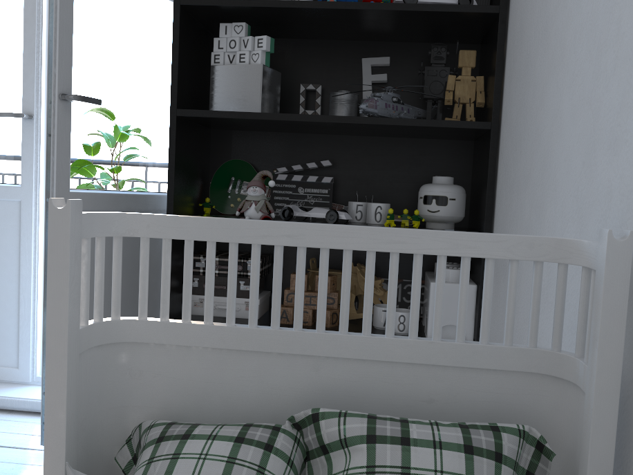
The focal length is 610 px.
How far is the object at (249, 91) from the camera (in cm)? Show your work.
Edge pixels: (209, 88), (280, 88)
Actual size ≈ 20.9 cm
Apparent size = 280 − 209 = 71 px
Distance = focal length × actual size ÷ apparent size = 610 × 20.9 ÷ 71 = 179.6 cm
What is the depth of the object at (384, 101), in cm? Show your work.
Edge pixels: (330, 104), (424, 110)
Actual size ≈ 28.1 cm
Apparent size = √((424 − 330)² + (110 − 104)²) = 94 px
Distance = focal length × actual size ÷ apparent size = 610 × 28.1 ÷ 94 = 182.4 cm
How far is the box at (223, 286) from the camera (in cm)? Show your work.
Edge pixels: (192, 286), (266, 290)
Actual size ≈ 23.3 cm
Apparent size = √((266 − 192)² + (290 − 286)²) = 74 px
Distance = focal length × actual size ÷ apparent size = 610 × 23.3 ÷ 74 = 192.1 cm
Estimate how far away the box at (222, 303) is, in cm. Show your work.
Edge pixels: (191, 308), (269, 304)
Actual size ≈ 24.8 cm
Apparent size = √((269 − 191)² + (308 − 304)²) = 78 px
Distance = focal length × actual size ÷ apparent size = 610 × 24.8 ÷ 78 = 193.9 cm
